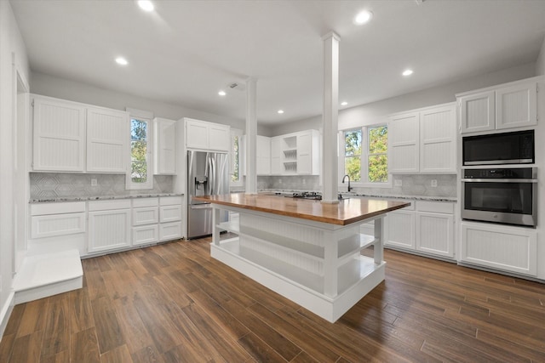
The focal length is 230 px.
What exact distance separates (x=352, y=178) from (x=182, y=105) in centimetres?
400

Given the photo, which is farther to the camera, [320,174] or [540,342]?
[320,174]

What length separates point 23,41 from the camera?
261 cm

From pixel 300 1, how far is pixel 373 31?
3.01 feet

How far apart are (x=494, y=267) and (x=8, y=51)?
5.60 metres

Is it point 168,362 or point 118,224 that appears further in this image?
point 118,224

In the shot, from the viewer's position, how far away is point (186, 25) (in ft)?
7.72

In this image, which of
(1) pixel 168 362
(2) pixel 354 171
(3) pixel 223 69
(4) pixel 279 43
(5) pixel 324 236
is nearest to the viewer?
(1) pixel 168 362

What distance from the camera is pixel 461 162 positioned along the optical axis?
125 inches

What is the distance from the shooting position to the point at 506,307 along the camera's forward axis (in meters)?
2.15

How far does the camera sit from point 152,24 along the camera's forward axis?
234cm

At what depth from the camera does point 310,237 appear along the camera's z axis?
2379 mm

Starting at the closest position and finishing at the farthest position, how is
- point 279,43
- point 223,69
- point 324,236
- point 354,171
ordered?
point 324,236
point 279,43
point 223,69
point 354,171

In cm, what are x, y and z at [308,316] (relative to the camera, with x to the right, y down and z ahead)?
(31, 117, 200)

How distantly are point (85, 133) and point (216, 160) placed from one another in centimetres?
215

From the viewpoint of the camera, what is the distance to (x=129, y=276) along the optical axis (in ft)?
9.30

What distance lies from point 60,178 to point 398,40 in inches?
200

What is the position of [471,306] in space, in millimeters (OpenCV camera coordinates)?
(1857, 1169, 2162)

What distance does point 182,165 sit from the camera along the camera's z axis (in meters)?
4.48

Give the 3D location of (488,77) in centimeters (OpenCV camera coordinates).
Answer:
(316, -152, 339)

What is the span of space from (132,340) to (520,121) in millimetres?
4526

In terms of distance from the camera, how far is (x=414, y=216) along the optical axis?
3652 millimetres

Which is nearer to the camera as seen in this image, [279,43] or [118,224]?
[279,43]
